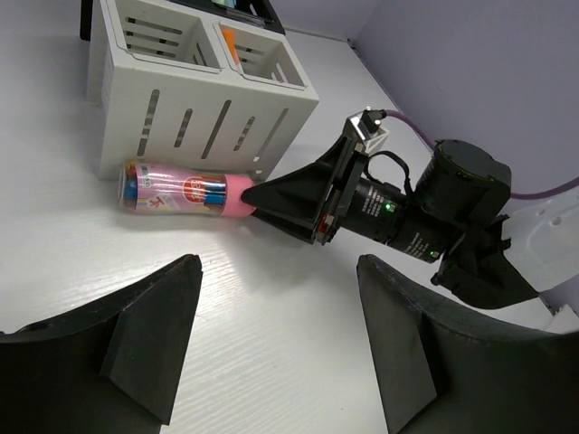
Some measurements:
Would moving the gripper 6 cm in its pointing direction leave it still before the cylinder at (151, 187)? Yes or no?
yes
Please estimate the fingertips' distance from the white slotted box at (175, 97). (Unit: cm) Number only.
20.0
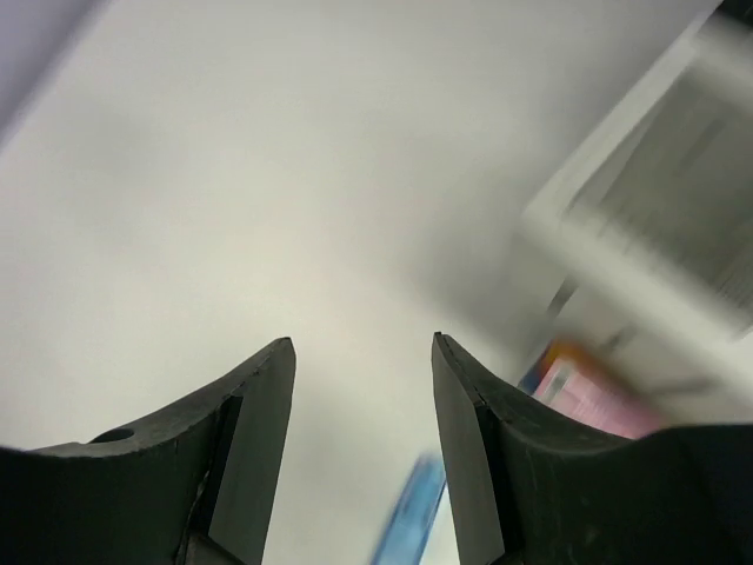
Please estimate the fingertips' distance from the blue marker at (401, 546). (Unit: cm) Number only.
18.4
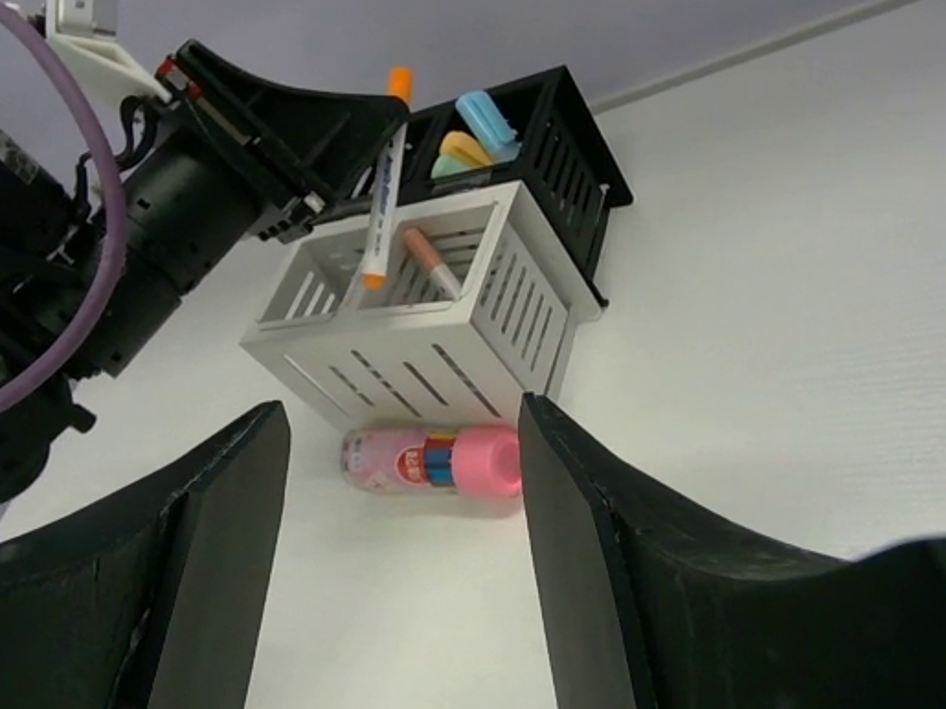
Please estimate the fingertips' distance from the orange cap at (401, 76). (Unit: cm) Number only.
28.8
